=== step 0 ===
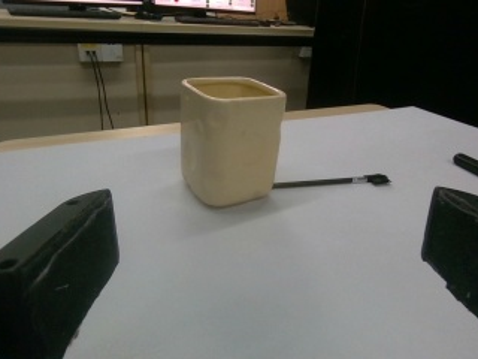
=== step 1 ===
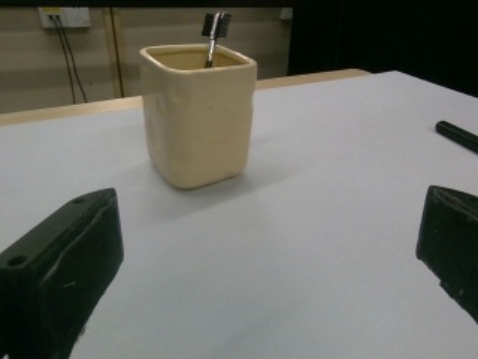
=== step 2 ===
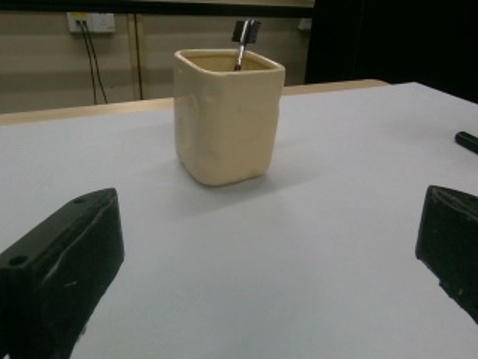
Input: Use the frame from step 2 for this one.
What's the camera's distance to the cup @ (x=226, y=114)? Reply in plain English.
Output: The cup @ (x=226, y=114) has a depth from the camera of 26.3 centimeters.
